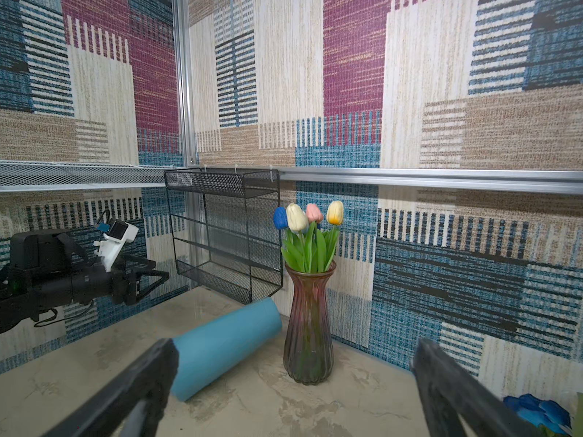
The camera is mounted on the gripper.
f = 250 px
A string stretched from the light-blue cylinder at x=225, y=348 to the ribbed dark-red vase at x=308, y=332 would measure 15.8 cm.
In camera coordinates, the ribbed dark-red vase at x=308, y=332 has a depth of 46.8 cm.
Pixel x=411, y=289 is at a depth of 52.3 cm.
